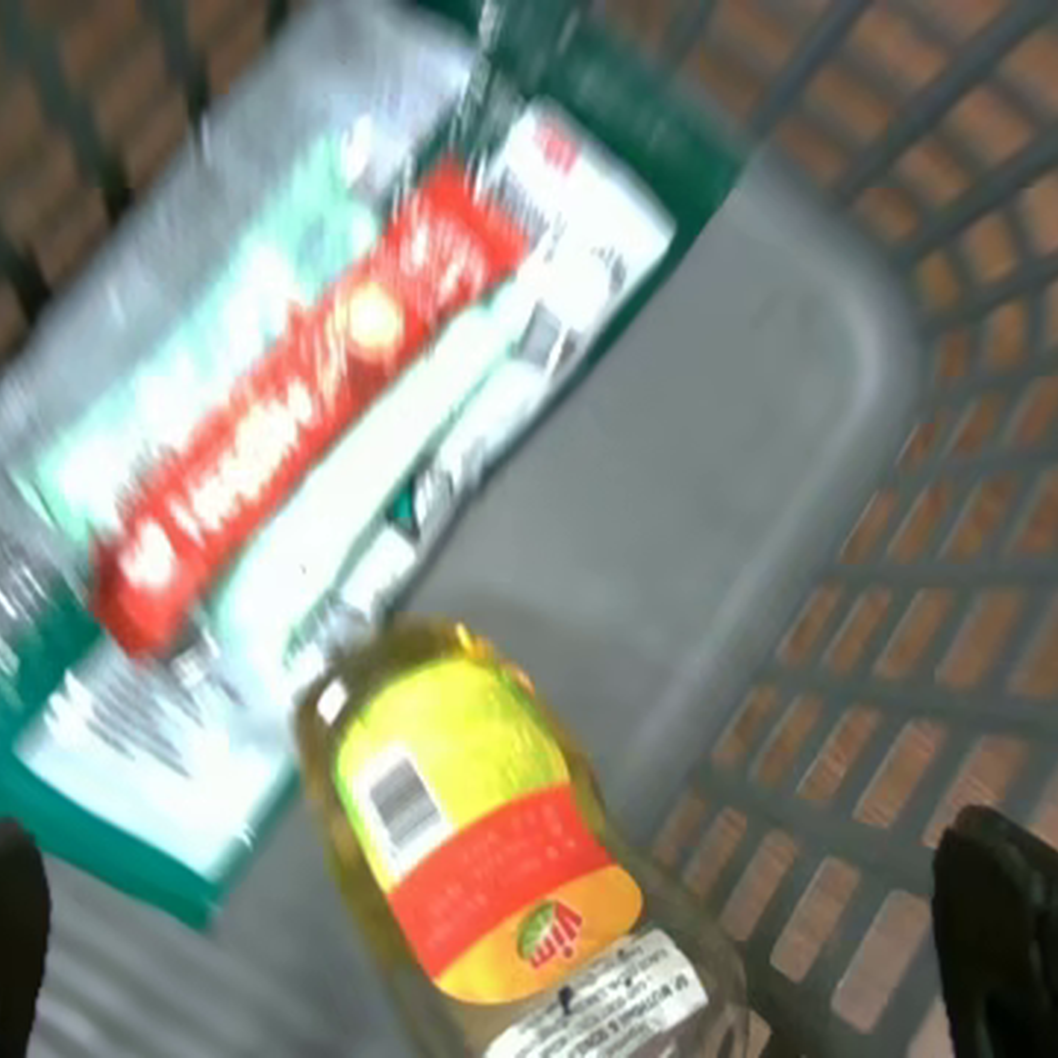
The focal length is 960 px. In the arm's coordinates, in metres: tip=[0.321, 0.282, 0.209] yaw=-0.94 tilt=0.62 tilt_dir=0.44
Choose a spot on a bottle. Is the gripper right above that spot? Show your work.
Bottle: pixel (553, 956)
Where the gripper would land: (438, 770)
Gap right in the image ≈ 0.020 m
Gap up in the image ≈ -0.029 m
Image right, in the arm's axes = (cos(yaw), sin(yaw)) = (cos(-0.94), sin(-0.94)) = (0.590, -0.808)
Image up, in the arm's axes = (-sin(yaw), cos(yaw)) = (0.808, 0.590)
Move = gap right × image right + gap up × image up = 0.020 × (0.590, -0.808) + (-0.029) × (0.808, 0.590) = (-0.012, -0.033) m
New position = tip + move = (0.321, 0.282) + (-0.012, -0.033) = (0.309, 0.249) m
Length of the move = √((-0.012)² + (-0.033)²) = 0.035 m
Lined up (within 0.02 m)? 0.035 ≥ 0.02, so no
